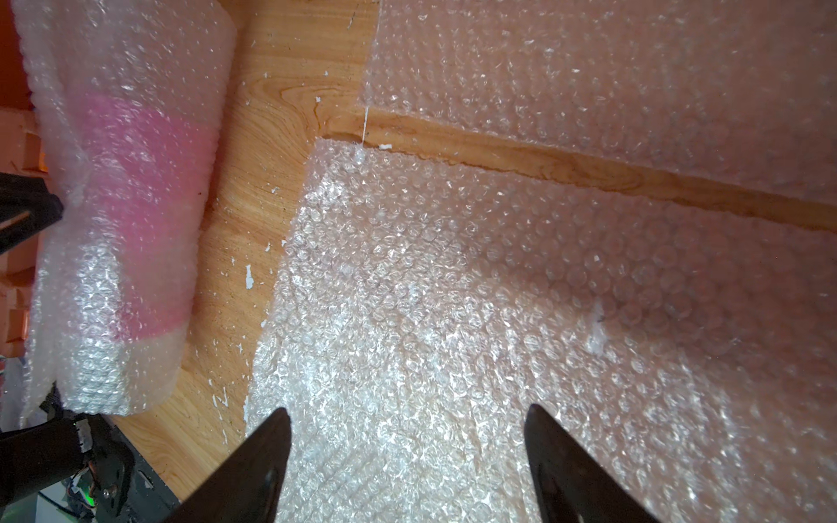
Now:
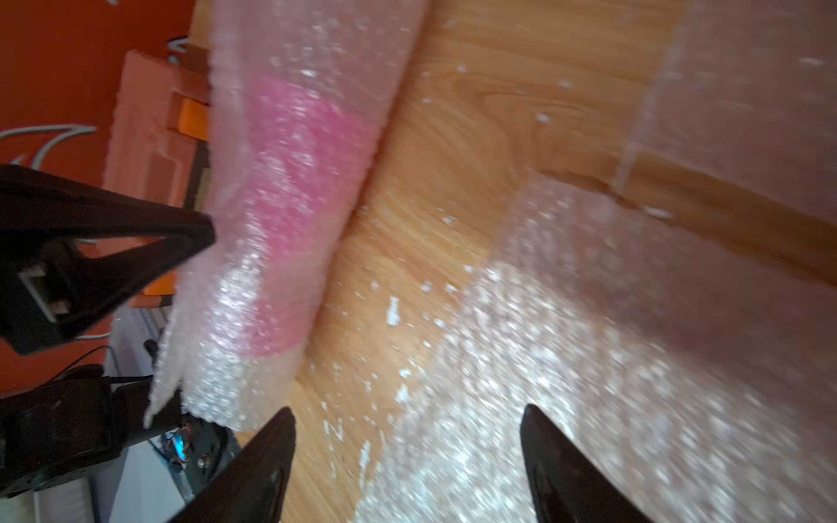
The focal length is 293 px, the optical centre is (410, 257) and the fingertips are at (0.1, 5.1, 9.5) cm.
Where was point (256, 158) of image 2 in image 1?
[94, 161]
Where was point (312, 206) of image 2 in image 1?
[158, 195]
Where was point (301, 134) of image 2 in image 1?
[132, 136]
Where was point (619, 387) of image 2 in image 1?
[384, 270]
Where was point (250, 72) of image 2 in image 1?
[71, 91]
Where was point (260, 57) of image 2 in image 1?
[80, 79]
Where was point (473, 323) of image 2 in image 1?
[297, 261]
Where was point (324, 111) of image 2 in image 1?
[150, 117]
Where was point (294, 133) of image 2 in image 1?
[126, 136]
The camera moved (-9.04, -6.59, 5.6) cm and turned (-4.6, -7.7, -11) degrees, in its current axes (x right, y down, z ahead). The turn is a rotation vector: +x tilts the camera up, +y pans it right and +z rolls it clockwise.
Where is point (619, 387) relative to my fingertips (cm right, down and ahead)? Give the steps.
Match in image 1: (384, 270)
Lens distortion: small
Corrected for the turn = (384, 270) rotated by (4.6, 7.7, 11) degrees = (423, 245)
Parallax in x = 423 - 619 = -196 px
Pixels from centre = 423 - 410 = 13 px
Depth = (focal length * move right - pixels from centre * move ahead) / parallax = (293 * (-9.04) - 13 * 5.6) / (-196) = (-2648.72 - 72.8) / (-196) = -2721.52 / (-196) = 13.9 cm
Right of the camera ≈ 9.9 cm
Down from the camera ≈ 5.8 cm
Offset = (right, down, depth) - fingertips = (9.9, 5.8, 13.9) - (0.1, 5.1, 9.5) = (9.8, 0.7, 4.4) cm
Between the fingers? no
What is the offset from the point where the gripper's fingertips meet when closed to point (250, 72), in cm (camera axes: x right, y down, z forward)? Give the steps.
Match in image 1: (71, 91)
Lens distortion: small
Corrected for the turn = (71, 91) rotated by (4.6, 7.7, 11) degrees = (171, 27)
Parallax in x = 171 - 250 = -79 px
Pixels from centre = 171 - 410 = -239 px
Depth = (focal length * move right - pixels from centre * move ahead) / parallax = (293 * (-9.04) - (-239) * 5.6) / (-79) = (-2648.72 - (-1338.4)) / (-79) = -1310.32 / (-79) = 16.6 cm
Right of the camera ≈ -9.0 cm
Down from the camera ≈ -9.8 cm
Offset = (right, down, depth) - fingertips = (-9.0, -9.8, 16.6) - (0.1, 5.1, 9.5) = (-9.1, -14.9, 7.1) cm
Between the fingers? no
